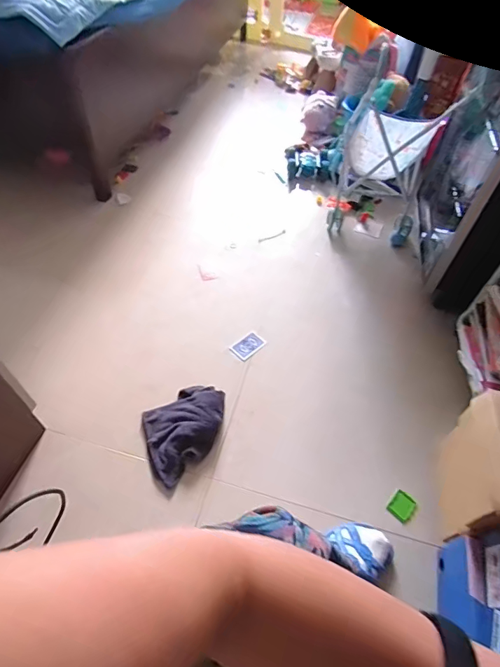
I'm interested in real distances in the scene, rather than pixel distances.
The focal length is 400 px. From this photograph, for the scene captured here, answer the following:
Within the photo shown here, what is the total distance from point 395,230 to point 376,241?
0.229ft

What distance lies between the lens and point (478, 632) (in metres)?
0.60

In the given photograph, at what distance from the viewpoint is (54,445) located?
86.0cm

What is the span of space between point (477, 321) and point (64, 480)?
1002 millimetres

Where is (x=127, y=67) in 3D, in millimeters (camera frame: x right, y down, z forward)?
(-524, -1134, 1699)

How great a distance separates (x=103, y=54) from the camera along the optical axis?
1.61m

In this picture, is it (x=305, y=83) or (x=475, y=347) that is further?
(x=305, y=83)

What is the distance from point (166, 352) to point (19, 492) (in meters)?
0.45

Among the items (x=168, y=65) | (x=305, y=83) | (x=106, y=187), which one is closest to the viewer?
(x=106, y=187)

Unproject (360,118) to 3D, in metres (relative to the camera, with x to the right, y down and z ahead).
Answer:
(0.320, -0.618, 1.147)

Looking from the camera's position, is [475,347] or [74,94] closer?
[475,347]

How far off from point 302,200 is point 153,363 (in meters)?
0.84

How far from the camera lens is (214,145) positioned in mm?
1730

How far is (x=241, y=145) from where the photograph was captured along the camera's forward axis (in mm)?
1730

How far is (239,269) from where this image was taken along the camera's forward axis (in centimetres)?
123.8

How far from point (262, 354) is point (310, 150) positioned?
39.49 inches

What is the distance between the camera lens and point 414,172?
1.32 m

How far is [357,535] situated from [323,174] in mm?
1296

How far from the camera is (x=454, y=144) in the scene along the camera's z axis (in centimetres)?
124.2

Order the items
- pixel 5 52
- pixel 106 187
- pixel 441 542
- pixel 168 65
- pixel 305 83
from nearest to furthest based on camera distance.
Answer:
pixel 441 542, pixel 5 52, pixel 106 187, pixel 168 65, pixel 305 83

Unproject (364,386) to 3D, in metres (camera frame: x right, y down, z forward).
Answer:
(0.267, 0.123, 0.930)

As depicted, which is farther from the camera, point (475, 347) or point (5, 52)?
point (5, 52)

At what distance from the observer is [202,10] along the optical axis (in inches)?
89.08
